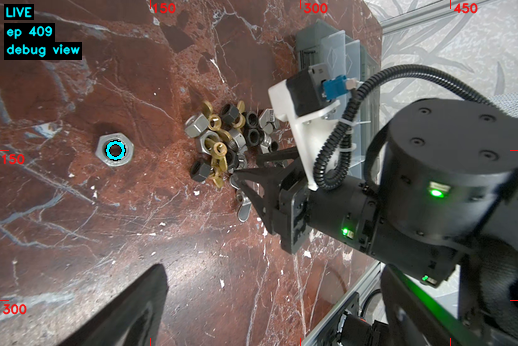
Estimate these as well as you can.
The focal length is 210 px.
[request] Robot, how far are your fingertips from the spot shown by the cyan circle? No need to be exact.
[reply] 16 centimetres
